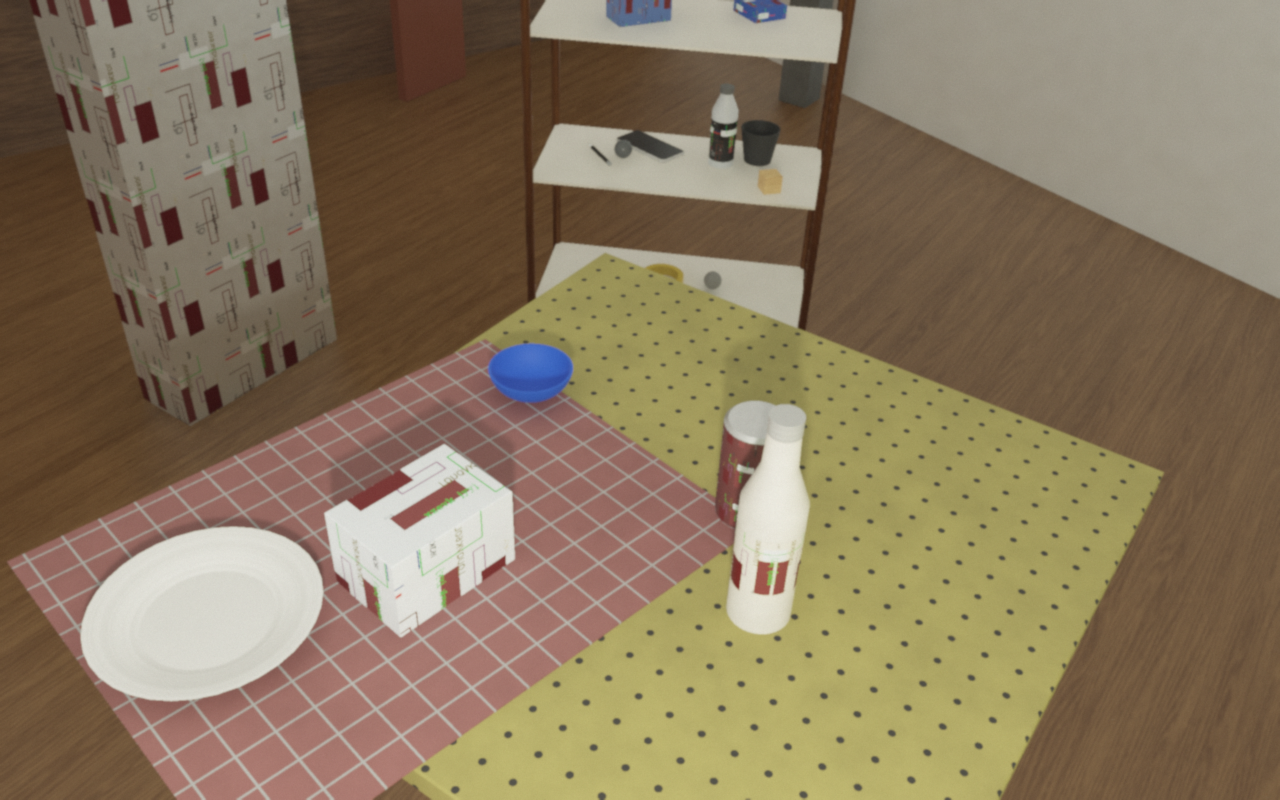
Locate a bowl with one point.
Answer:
(530, 372)

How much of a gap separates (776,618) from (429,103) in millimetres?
3588

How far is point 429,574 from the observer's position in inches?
39.38

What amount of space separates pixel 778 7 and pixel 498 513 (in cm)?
160.0

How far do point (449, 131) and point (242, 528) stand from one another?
3.17 m

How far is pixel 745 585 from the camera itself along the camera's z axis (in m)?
1.00

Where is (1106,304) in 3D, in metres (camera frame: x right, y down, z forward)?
(1.356, -0.278, 3.279)

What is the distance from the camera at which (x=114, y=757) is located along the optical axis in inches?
77.23

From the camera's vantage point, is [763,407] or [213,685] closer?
[213,685]

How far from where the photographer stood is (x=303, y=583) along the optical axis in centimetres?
103.8

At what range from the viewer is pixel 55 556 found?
3.519ft

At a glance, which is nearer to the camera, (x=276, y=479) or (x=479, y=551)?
(x=479, y=551)

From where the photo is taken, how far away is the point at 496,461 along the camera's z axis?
120.7 cm

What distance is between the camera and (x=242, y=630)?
3.297 feet

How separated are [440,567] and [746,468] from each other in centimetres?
30.2

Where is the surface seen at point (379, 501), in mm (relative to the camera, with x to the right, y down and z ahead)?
(-236, 92, 1020)

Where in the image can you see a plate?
[201,613]

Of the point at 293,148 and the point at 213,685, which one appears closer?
the point at 213,685

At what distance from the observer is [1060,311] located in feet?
10.63
